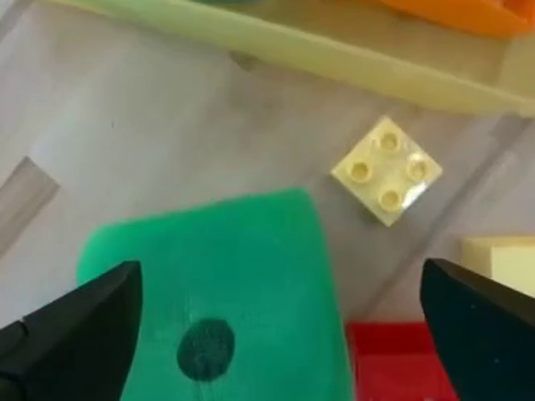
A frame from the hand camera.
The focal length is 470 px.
(1) Is the gripper's aim off the green dotted die by no more than 0.019 metres? Return JSON.
Solution: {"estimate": false}
(2) Exercise: find the lateral displacement from the fingertips to the red block at (399, 375). [metres] Return JSON. Use signs: + is right.
Solution: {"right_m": 0.049}
(3) How far in the gripper's pointing direction does the green dotted die lie beyond the fingertips? [metres] Return JSON.
Solution: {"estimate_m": 0.014}
(4) Which side of the fingers is the pale yellow block at (522, 268) on, and how far over? [metres] Return JSON. Count right as positive.
Solution: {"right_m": 0.093}
